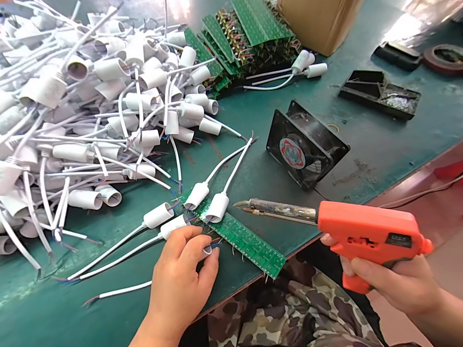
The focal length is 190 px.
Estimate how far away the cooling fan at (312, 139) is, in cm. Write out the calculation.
Endpoints: (275, 109), (334, 166)
Actual size ≈ 14.4 cm
Apparent size = sqrt((334 - 275)^2 + (166 - 109)^2) = 82 px
Distance = focal length * actual size / apparent size = 190 * 14.4 / 82 = 33.4 cm
